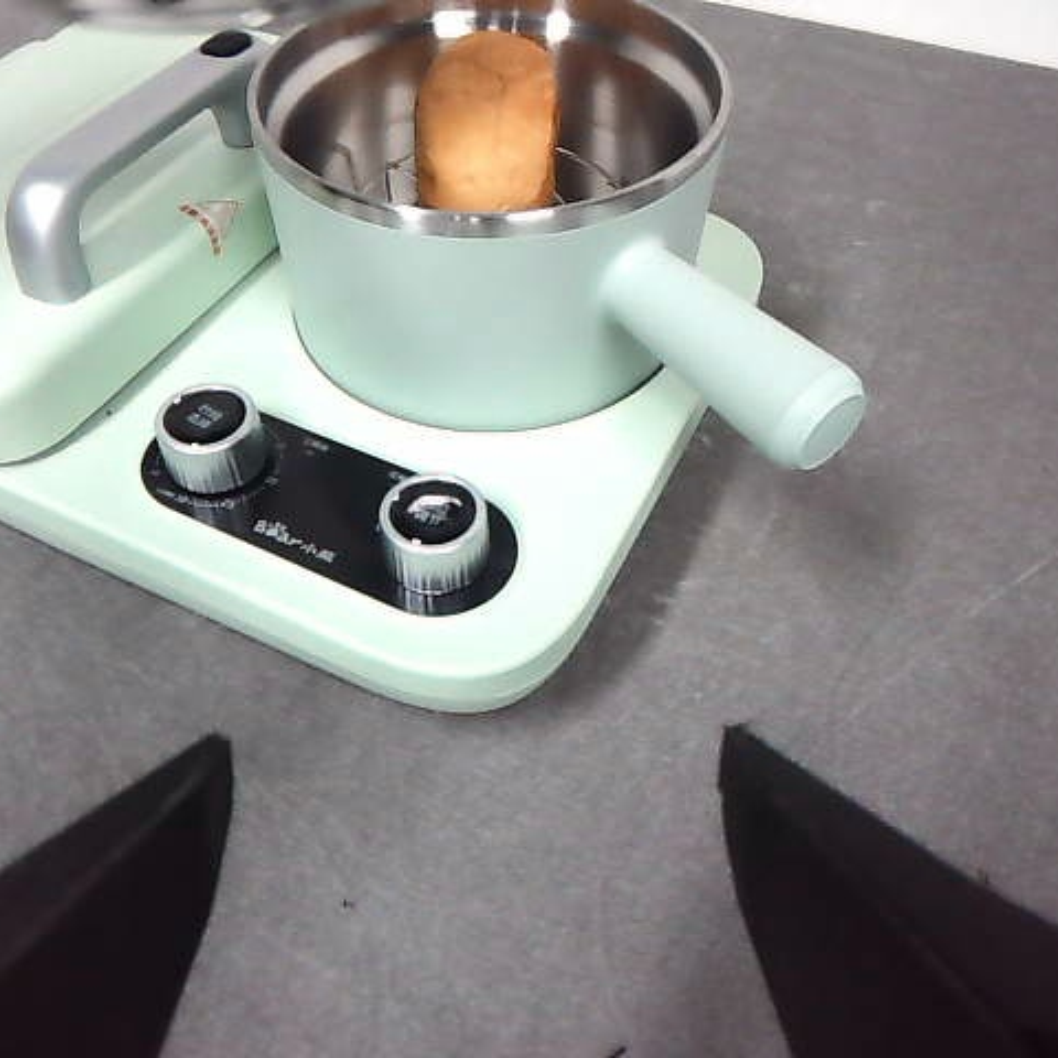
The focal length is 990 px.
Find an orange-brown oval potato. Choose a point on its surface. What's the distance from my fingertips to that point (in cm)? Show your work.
Where the fingertips would meet: at (481, 764), depth ≈ 12.3 cm
Orange-brown oval potato: at (483, 122), depth ≈ 32.2 cm
Ahead = object depth - fingertip depth = 32.2 - 12.3 = 19.9 cm
Right of the fingertips ≈ 0.2 cm
Down from the fingertips ≈ -16.0 cm
Straight-line distance = sqrt(ahead^2 + right^2 + down^2) = sqrt(19.9^2 + 0.2^2 + (-16.0)^2) = 25.5 cm
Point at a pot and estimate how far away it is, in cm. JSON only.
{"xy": [490, 289], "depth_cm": 30.1}
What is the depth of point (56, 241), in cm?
32.7
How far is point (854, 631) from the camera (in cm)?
36.0
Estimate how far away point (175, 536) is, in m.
0.320
